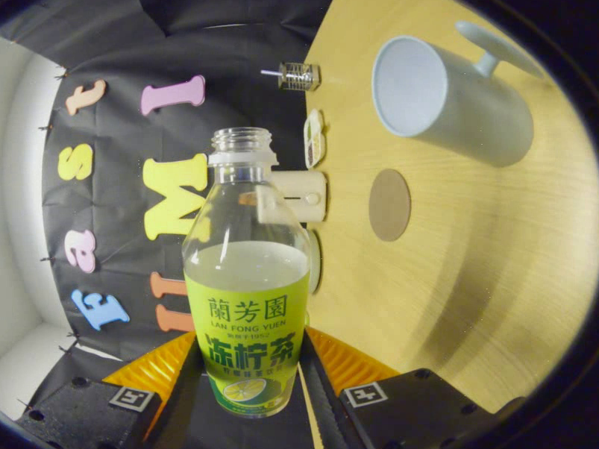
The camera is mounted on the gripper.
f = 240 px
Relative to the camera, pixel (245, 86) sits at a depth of 72.1 cm.
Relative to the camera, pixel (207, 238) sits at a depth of 8.8 cm.
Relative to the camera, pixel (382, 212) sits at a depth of 30.7 cm.
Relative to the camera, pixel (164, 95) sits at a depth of 67.7 cm.
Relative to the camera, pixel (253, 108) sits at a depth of 74.3 cm.
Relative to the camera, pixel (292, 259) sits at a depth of 9.3 cm.
